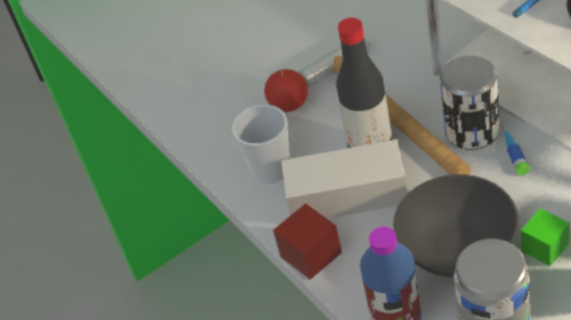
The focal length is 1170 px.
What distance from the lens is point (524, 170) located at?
148.7 centimetres

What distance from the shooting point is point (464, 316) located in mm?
1284

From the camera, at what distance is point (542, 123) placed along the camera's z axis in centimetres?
154.1

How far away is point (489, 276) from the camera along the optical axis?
124.2 centimetres

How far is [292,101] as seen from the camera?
161.0 cm

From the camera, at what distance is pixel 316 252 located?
142.1 centimetres

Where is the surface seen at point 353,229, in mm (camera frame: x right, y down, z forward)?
(86, 89, 1483)

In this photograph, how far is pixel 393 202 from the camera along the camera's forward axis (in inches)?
58.70

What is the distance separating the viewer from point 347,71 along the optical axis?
1.432 metres
